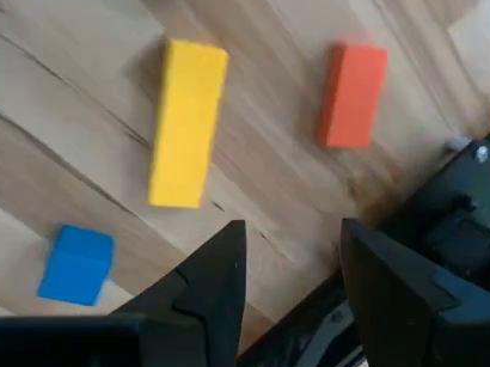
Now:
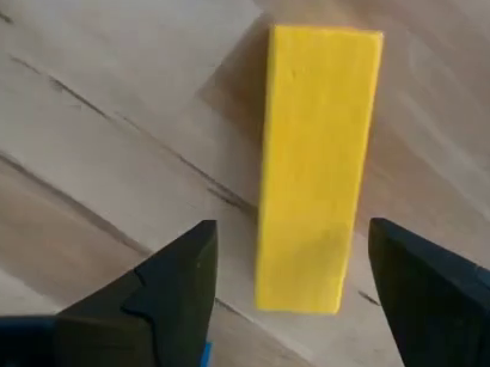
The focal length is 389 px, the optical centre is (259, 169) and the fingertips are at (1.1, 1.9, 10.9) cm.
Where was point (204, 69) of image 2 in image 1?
[126, 58]
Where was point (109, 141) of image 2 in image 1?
[61, 96]
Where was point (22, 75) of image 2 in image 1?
[4, 48]
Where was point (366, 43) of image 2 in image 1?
[218, 55]
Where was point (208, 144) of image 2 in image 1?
[126, 103]
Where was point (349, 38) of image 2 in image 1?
[209, 51]
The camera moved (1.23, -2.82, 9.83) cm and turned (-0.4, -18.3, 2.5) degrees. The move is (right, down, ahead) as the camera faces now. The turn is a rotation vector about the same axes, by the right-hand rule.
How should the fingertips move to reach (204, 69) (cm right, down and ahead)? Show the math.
Match in image 1: (126, 58)
Lens distortion: small
With the camera's turn undone = (126, 58) rotated by (0.4, 18.3, -2.5) degrees = (250, 64)
Disparity in x = 250 − 204 = 46 px
Pixels from centre = 250 − 259 = -9 px
Depth = (focal length × move right − pixels from centre × move ahead) ÷ disparity = (389 × 1.23 − (-9) × 9.83) ÷ 46 = (478.47 − (-88.47)) ÷ 46 = 566.94 ÷ 46 = 12.3 cm
Right of the camera = (x − centre x) × depth ÷ focal length = (204 − 259) × 12.3 ÷ 389 = -1.7 cm
Down from the camera = (y − centre y) × depth ÷ focal length = (69 − 169) × 12.3 ÷ 389 = -3.2 cm
From the fingertips = (right, down, depth) − fingertips = (-1.7, -3.2, 12.3) − (1.1, 1.9, 10.9) = (-2.8, -5.1, 1.4) cm
Would the fingertips close on that exact spot? no
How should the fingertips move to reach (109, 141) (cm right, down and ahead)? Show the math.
Match in image 1: (61, 96)
Lens distortion: small
With the camera's turn undone = (61, 96) rotated by (0.4, 18.3, -2.5) degrees = (197, 106)
Disparity in x = 197 − 109 = 88 px
Pixels from centre = 197 − 259 = -62 px
Depth = (focal length × move right − pixels from centre × move ahead) ÷ disparity = (389 × 1.23 − (-62) × 9.83) ÷ 88 = (478.47 − (-609.46)) ÷ 88 = 1087.93 ÷ 88 = 12.4 cm
Right of the camera = (x − centre x) × depth ÷ focal length = (109 − 259) × 12.4 ÷ 389 = -4.8 cm
Down from the camera = (y − centre y) × depth ÷ focal length = (141 − 169) × 12.4 ÷ 389 = -0.9 cm
From the fingertips = (right, down, depth) − fingertips = (-4.8, -0.9, 12.4) − (1.1, 1.9, 10.9) = (-5.9, -2.8, 1.5) cm
Would the fingertips close on that exact spot? no
